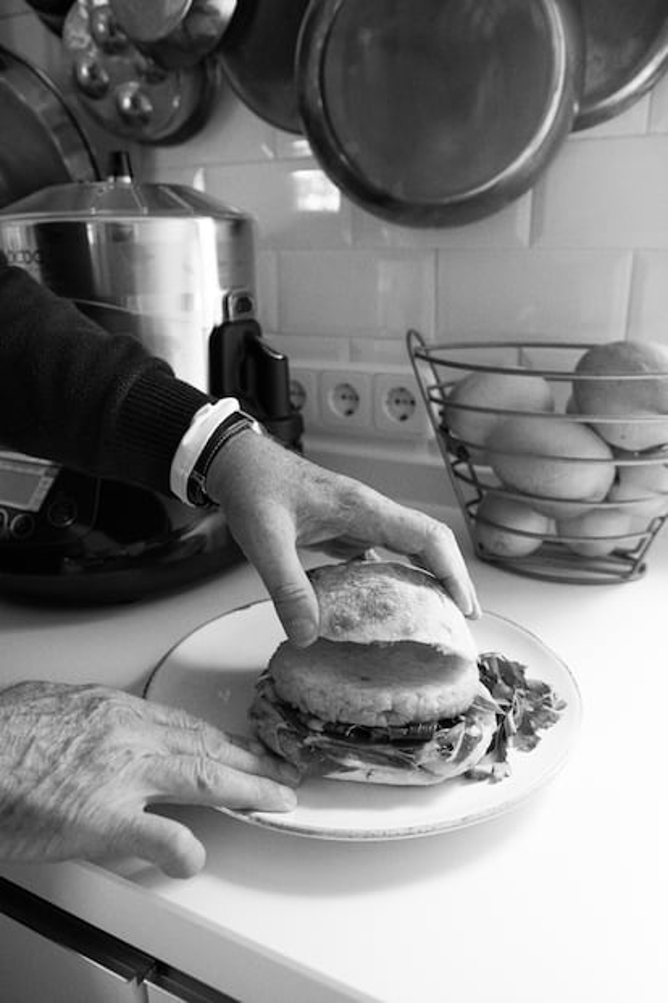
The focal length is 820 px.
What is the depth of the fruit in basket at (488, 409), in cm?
73.8
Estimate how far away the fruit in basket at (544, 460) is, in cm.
70.2
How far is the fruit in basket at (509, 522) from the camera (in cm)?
76.3
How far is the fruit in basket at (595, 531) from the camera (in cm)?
73.3
